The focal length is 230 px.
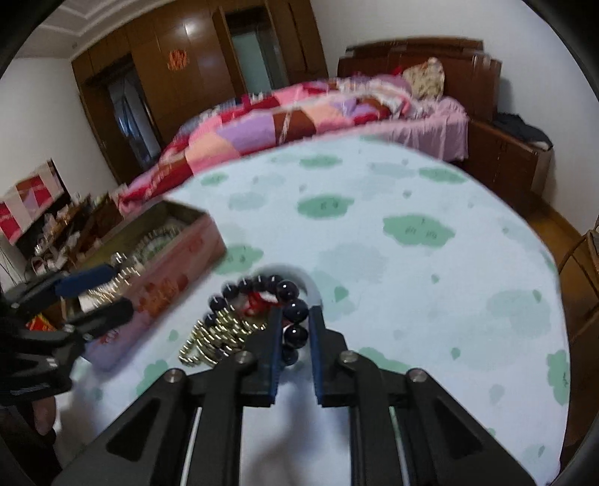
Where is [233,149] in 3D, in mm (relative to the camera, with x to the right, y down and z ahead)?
(-238, -425, 830)

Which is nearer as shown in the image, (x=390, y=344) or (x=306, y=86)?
(x=390, y=344)

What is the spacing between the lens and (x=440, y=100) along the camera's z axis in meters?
0.994

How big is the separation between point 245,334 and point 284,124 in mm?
939

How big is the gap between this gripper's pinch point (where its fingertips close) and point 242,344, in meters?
0.042

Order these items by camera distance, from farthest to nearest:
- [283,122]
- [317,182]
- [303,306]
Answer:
[283,122] > [317,182] > [303,306]

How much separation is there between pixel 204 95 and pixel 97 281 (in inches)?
129.52

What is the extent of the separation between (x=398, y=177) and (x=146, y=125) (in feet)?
16.383

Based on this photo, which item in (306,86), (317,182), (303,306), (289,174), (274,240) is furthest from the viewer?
(306,86)

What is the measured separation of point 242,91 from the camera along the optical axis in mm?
2409

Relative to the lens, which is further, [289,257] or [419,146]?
[419,146]

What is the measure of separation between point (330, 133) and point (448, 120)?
770mm

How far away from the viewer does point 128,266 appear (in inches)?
9.03

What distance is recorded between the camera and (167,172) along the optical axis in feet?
2.668

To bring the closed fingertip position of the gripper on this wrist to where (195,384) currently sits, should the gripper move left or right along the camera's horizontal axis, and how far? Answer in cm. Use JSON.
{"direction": "left", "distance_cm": 3.6}

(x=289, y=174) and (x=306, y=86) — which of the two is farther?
(x=306, y=86)

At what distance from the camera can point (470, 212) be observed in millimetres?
182

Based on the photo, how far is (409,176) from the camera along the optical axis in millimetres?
253

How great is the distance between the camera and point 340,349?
84 mm

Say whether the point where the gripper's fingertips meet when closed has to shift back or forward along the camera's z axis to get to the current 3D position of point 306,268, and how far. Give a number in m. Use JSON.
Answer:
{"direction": "forward", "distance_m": 0.066}

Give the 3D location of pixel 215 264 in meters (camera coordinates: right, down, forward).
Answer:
(-0.079, 0.009, 0.227)

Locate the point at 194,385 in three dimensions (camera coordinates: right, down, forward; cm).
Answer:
(-3.5, 4.6, 6.7)

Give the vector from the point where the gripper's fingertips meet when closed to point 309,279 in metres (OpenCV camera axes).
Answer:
(0.012, -0.017, 0.055)

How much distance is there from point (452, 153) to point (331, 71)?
8.750 feet

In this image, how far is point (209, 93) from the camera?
238.3cm

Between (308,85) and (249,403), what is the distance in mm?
1548

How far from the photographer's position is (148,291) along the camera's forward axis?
176 mm
